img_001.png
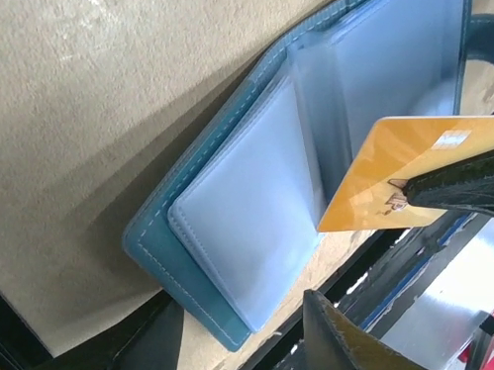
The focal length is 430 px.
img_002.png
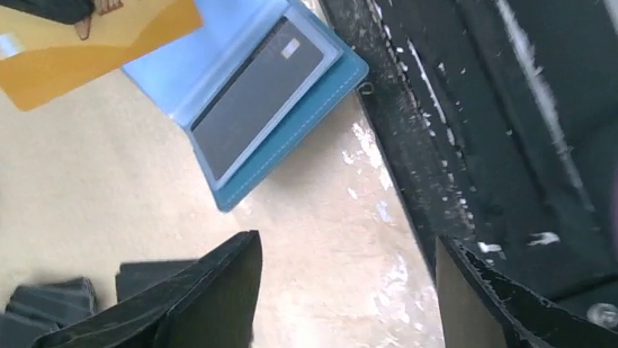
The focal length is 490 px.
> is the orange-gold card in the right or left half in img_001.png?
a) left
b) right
b
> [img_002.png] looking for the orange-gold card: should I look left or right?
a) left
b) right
a
